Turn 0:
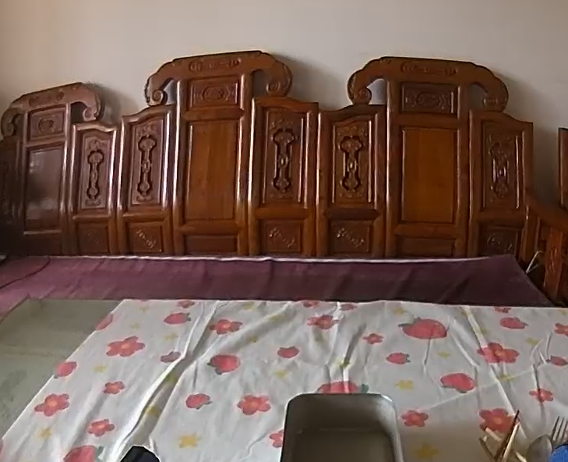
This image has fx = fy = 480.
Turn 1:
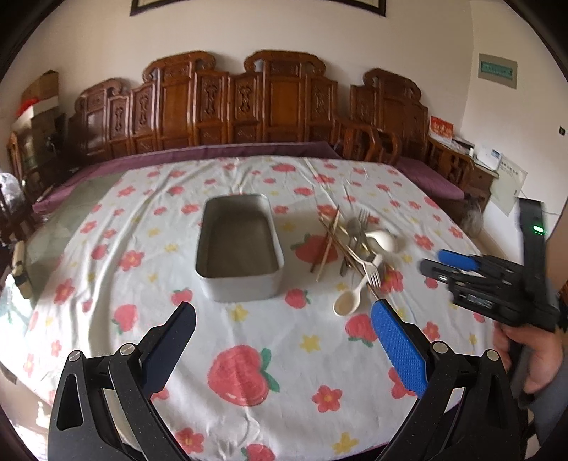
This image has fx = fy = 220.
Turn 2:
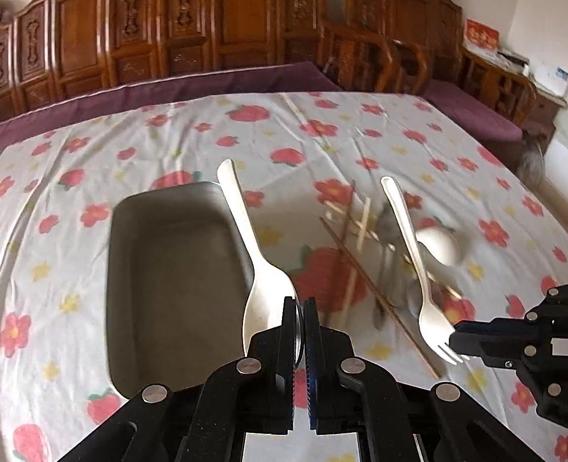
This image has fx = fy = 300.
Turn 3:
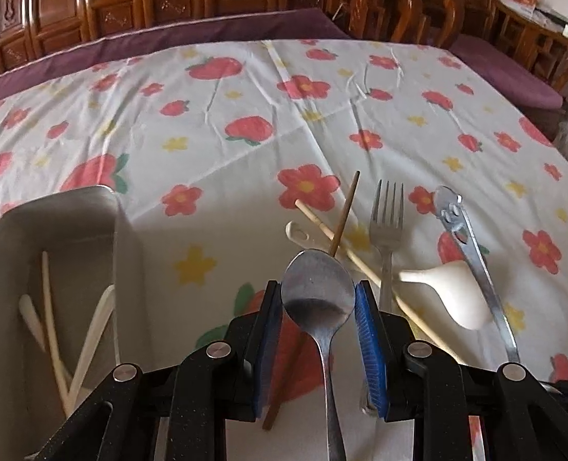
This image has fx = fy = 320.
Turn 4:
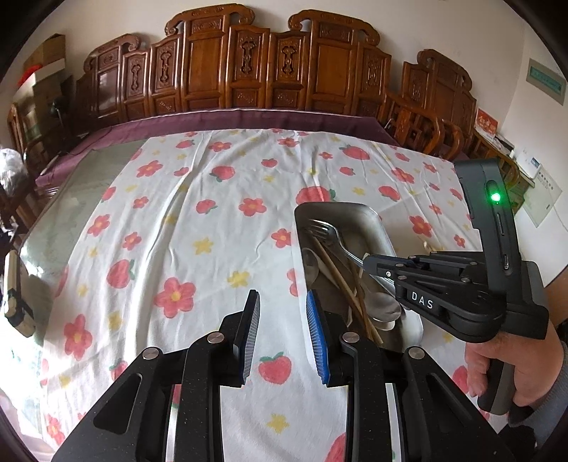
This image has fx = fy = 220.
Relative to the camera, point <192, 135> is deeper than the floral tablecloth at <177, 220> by 0.20 m.
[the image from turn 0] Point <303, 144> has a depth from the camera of 1.54 m.
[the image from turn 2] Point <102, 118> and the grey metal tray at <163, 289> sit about 0.48 m from each other.
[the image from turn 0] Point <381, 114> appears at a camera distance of 1.49 m.
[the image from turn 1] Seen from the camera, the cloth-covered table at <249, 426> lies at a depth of 0.17 m.
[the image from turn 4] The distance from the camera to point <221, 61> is 0.83 m.
